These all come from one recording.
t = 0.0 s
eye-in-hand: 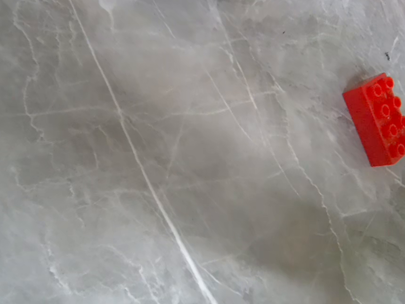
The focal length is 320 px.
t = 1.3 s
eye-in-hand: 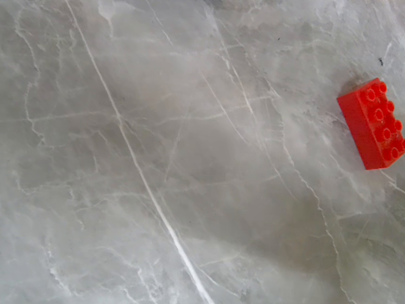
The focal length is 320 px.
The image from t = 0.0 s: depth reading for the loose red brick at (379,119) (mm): 251
